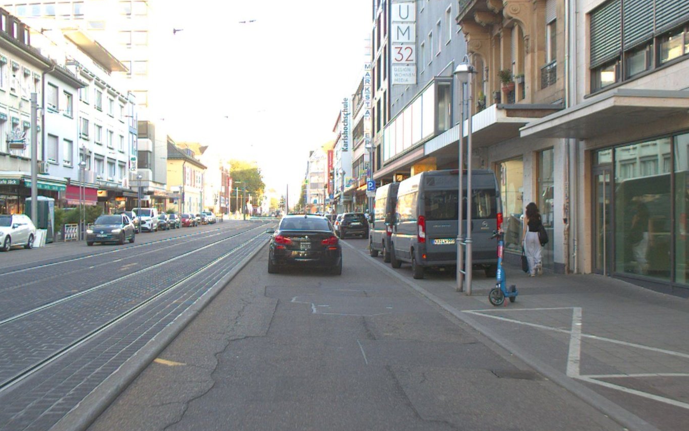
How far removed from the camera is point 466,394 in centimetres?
738

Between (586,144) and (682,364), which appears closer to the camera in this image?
(682,364)

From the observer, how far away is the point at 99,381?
7.03m

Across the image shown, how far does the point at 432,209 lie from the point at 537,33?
563 cm

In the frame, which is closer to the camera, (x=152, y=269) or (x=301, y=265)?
(x=301, y=265)

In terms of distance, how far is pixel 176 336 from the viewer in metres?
9.78

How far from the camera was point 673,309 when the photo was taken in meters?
13.1

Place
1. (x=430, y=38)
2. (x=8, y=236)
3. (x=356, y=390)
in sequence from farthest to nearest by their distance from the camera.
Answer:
(x=430, y=38), (x=8, y=236), (x=356, y=390)

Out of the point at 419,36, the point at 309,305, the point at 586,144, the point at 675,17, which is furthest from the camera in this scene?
the point at 419,36

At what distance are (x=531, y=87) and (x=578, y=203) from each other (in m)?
4.98

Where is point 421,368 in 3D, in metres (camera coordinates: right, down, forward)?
(0.80, 1.52, 8.61)

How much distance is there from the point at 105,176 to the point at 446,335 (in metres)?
62.9

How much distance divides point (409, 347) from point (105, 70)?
232ft

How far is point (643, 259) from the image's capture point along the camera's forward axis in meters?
19.6

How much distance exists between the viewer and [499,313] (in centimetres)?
1327

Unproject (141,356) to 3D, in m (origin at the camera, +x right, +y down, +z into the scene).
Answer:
(-2.05, 1.35, 8.22)

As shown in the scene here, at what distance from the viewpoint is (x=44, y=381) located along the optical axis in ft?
23.0

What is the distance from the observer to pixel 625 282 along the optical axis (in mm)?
17418

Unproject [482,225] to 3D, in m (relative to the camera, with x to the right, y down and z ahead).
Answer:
(3.20, 0.22, 19.21)

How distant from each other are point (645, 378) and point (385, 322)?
15.2ft

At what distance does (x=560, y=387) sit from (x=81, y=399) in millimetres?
4419

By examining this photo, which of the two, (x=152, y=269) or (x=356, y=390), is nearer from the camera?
(x=356, y=390)

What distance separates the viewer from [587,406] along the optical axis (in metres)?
7.10
